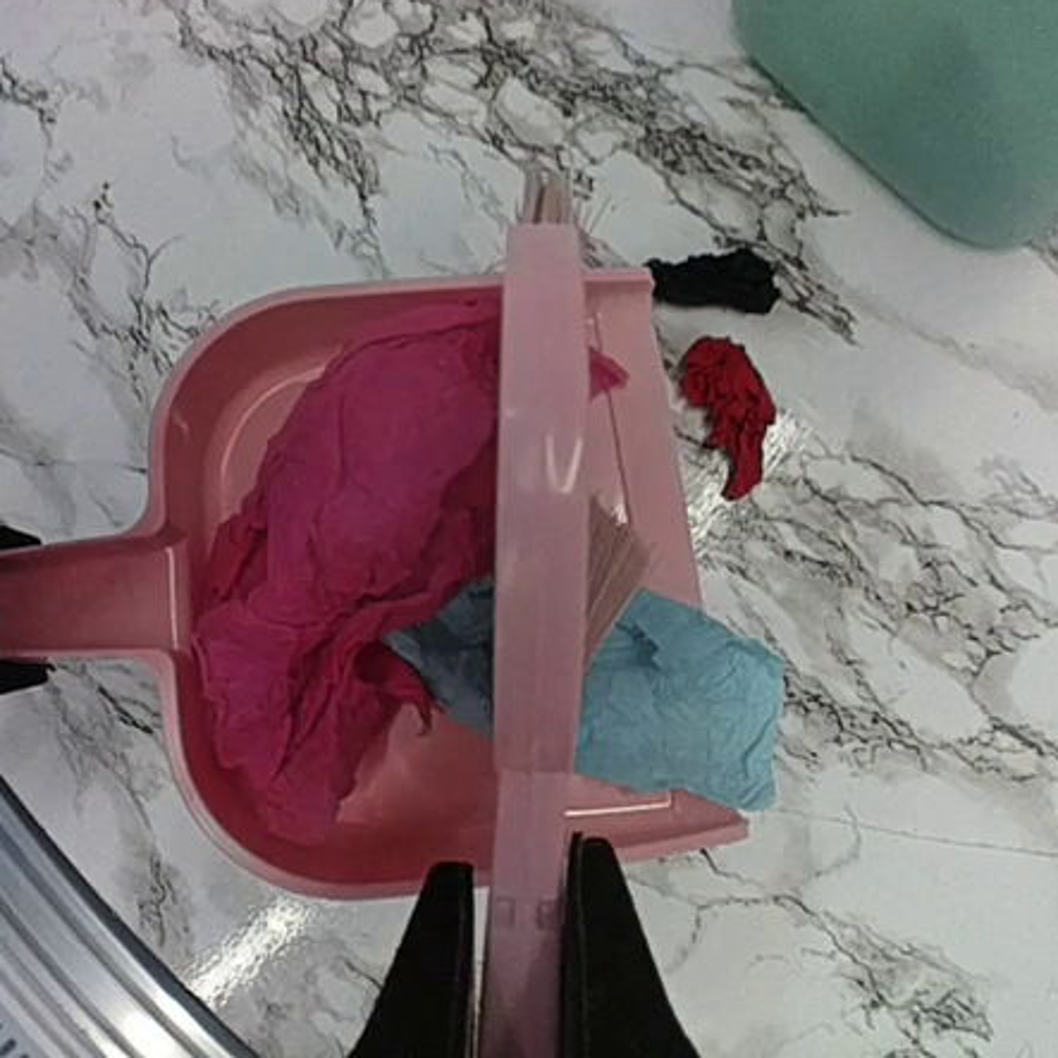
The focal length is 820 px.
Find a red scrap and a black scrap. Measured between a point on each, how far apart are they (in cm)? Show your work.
Red scrap: at (732, 402), depth ≈ 28.6 cm
Black scrap: at (717, 280), depth ≈ 30.4 cm
Offset in the image plane ≈ 4.9 cm
Depth offset = 30.4 − 28.6 = 1.8 cm
Total distance = √(offset in the image plane² + depth offset²) = √(4.9² + 1.8²) = 5.2 cm
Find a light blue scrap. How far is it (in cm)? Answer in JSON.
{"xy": [689, 700], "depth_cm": 16.5}
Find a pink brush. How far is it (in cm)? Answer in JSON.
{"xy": [538, 533], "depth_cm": 8.5}
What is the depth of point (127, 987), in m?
0.290
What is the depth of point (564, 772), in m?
0.090
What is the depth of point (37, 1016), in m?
0.291
